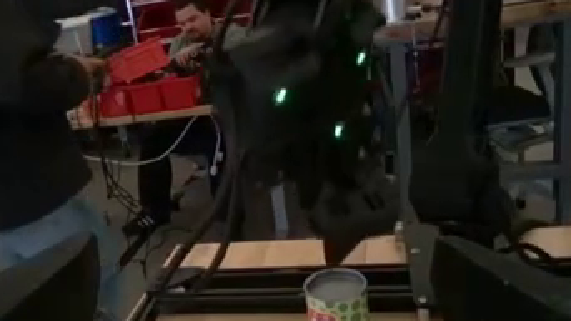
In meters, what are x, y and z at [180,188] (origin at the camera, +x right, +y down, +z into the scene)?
(-0.633, 0.170, 3.190)

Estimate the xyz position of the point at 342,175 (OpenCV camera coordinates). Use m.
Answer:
(0.043, 0.012, 0.431)

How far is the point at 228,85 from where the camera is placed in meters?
0.369

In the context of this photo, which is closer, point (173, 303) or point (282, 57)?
point (282, 57)

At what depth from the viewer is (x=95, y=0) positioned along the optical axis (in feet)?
14.745

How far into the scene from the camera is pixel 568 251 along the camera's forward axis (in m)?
0.665

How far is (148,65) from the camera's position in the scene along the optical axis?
2260 millimetres

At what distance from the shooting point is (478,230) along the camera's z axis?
1.834 ft

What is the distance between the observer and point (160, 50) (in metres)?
2.292

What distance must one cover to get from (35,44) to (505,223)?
2.845 ft

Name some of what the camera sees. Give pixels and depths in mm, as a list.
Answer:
- green can (337, 308): 536 mm

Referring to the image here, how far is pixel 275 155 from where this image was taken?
41.3cm

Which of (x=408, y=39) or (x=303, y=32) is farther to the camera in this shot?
(x=408, y=39)

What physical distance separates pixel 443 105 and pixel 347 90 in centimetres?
18.0

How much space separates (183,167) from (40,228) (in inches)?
83.70

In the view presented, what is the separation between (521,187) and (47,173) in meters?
1.950

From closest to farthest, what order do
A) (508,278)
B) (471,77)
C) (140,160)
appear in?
(508,278)
(471,77)
(140,160)

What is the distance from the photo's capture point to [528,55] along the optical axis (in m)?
2.078
